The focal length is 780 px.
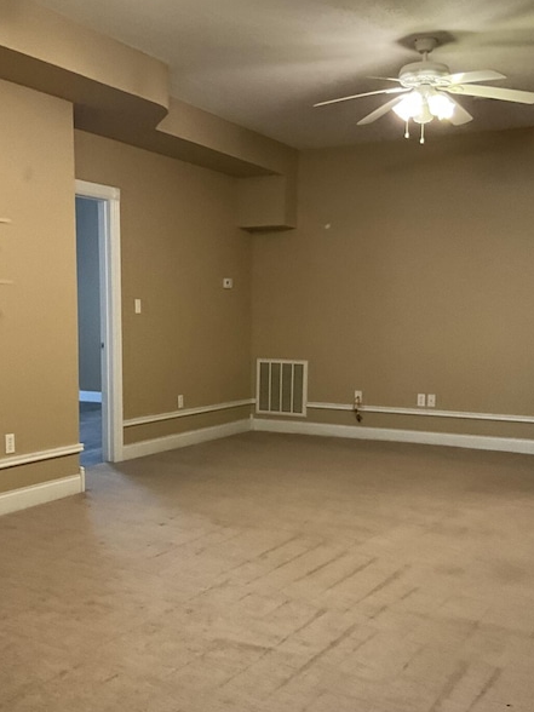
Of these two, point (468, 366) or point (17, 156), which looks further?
point (468, 366)

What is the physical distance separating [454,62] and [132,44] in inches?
78.3

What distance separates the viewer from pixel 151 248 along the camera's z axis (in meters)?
6.46

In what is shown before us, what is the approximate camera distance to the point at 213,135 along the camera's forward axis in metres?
6.31

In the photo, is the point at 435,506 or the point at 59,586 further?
the point at 435,506

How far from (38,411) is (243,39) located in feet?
8.25

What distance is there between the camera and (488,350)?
22.6 feet

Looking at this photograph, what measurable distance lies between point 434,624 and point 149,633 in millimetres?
1096

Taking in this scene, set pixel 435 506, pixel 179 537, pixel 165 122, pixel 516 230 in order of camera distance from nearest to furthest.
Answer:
pixel 179 537 → pixel 435 506 → pixel 165 122 → pixel 516 230

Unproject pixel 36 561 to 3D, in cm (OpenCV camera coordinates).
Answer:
(-111, 99, 367)

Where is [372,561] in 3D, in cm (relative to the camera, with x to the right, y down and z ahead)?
(51, 99, 374)

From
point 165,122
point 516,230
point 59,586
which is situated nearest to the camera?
point 59,586

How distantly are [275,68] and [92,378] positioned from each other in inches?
218

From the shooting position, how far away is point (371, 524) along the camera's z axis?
438 cm

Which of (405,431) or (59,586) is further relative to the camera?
(405,431)

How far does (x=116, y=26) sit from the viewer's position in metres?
4.37

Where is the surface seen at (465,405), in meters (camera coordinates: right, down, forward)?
(1.76, 0.44, 6.99)

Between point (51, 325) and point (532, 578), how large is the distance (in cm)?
316

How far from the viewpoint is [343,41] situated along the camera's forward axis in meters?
4.64

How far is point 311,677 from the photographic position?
2537mm

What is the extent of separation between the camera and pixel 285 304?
7.81 m

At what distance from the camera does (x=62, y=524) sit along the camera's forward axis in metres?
4.30

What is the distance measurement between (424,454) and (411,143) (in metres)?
2.74
